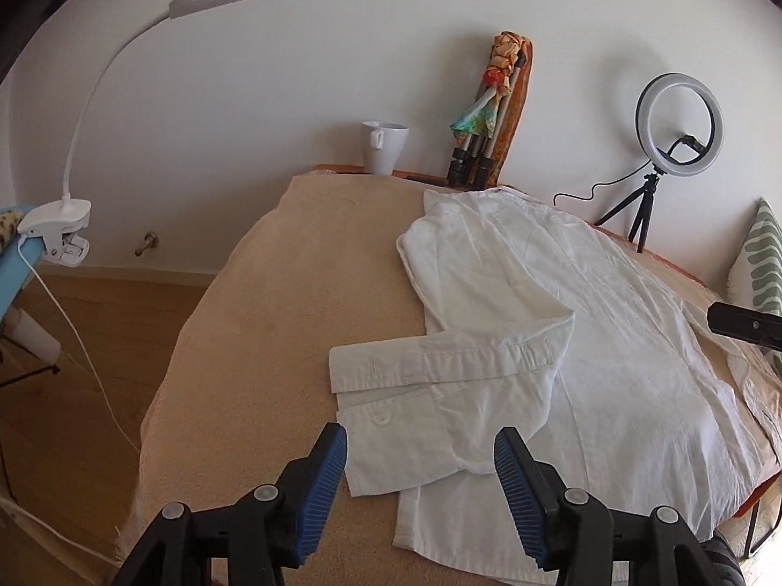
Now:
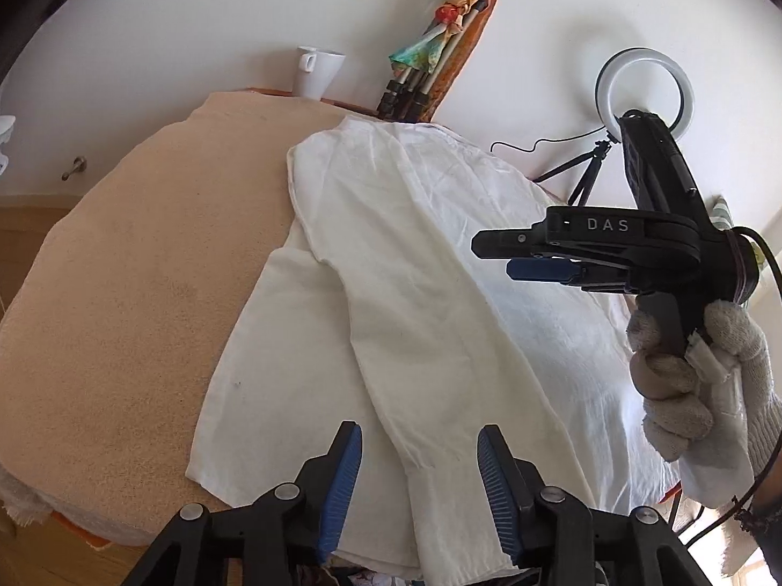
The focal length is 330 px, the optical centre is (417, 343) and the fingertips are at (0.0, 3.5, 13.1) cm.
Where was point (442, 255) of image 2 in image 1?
[548, 329]
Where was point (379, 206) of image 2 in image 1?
[490, 294]
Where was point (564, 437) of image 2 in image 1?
[658, 473]
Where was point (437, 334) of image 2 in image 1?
[547, 398]
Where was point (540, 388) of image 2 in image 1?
[641, 436]
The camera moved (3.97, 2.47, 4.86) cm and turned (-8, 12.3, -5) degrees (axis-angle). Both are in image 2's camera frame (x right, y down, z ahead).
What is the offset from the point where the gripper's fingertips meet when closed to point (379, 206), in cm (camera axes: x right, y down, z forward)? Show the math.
In image 1: (490, 294)
Lens distortion: too large to triangulate
Depth by eye ≈ 24.3 cm
Right of the camera ≈ -3.0 cm
Down from the camera ≈ -10.7 cm
From the fingertips = (right, down, depth) − fingertips = (-3.0, -10.7, 24.3) − (0.0, 3.5, 13.1) = (-3.0, -14.2, 11.2) cm
Between the fingers? no
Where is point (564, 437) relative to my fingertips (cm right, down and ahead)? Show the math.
In image 1: (658, 473)
Lens distortion: too large to triangulate
Depth by eye ≈ 16.9 cm
Right of the camera ≈ 8.4 cm
Down from the camera ≈ 5.3 cm
From the fingertips = (right, down, depth) − fingertips = (8.4, 5.3, 16.9) − (0.0, 3.5, 13.1) = (8.4, 1.8, 3.8) cm
Between the fingers? no
